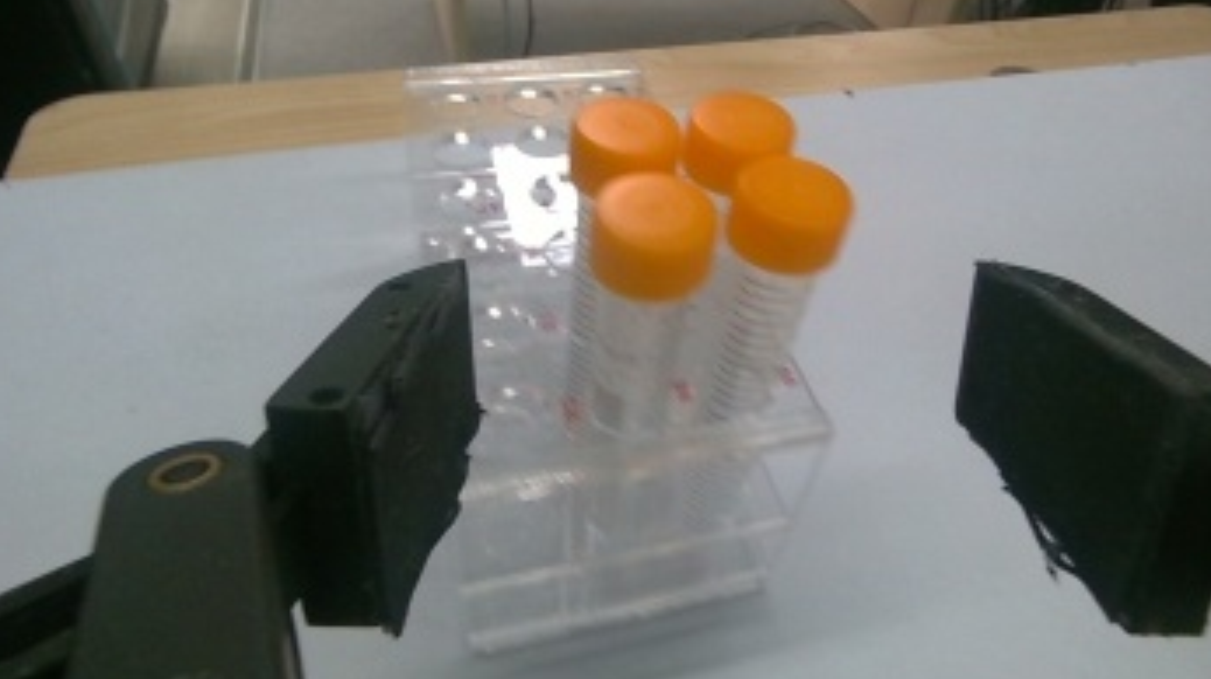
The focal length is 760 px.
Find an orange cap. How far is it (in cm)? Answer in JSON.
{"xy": [652, 229], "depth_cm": 11.8}
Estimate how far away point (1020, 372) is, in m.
0.091
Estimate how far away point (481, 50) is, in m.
1.753
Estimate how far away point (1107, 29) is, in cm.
53.6
